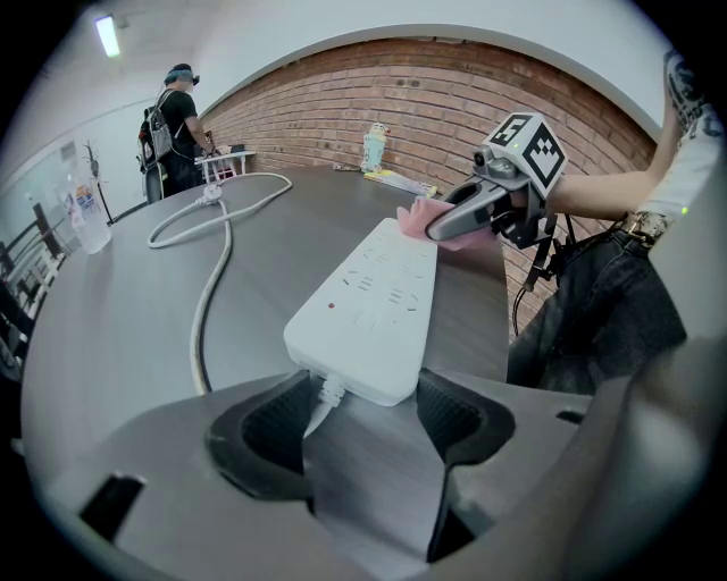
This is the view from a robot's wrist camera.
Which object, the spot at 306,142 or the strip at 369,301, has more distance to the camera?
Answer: the spot at 306,142
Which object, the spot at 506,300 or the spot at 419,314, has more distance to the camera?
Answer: the spot at 506,300
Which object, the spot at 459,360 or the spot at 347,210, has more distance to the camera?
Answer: the spot at 347,210
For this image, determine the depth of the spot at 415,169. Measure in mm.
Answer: about 680 mm
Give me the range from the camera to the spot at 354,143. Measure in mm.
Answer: about 764 mm
